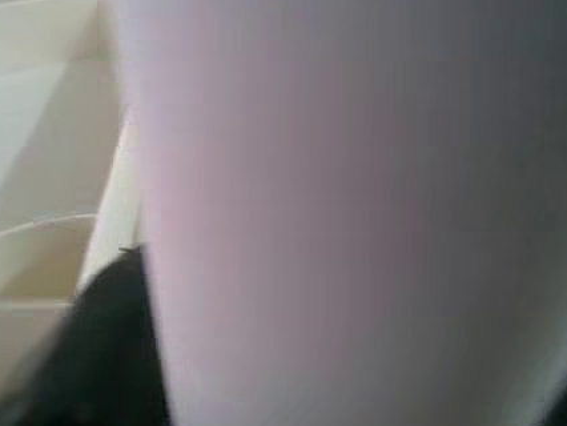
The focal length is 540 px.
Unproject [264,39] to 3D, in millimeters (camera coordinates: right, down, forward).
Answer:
(-2, -14, 44)

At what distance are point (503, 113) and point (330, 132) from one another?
0.014 metres

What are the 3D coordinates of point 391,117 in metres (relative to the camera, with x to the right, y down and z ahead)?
(0.009, -0.008, 0.045)

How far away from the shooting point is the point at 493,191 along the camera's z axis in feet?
0.153

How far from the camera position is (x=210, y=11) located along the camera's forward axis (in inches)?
1.74

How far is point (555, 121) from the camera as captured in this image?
0.043m

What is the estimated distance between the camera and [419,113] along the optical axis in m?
0.044

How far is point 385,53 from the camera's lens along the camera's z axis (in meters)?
0.043

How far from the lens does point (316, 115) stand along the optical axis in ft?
0.150

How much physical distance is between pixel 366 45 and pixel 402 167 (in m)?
0.011

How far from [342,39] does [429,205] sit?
0.054 ft

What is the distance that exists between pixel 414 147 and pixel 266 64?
14 millimetres

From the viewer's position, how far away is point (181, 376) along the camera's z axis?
0.057 meters

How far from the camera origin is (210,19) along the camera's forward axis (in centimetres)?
4.4

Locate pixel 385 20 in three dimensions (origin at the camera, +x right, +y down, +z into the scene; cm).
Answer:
(0.8, -1.5, 4.2)

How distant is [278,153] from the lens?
4.8 centimetres
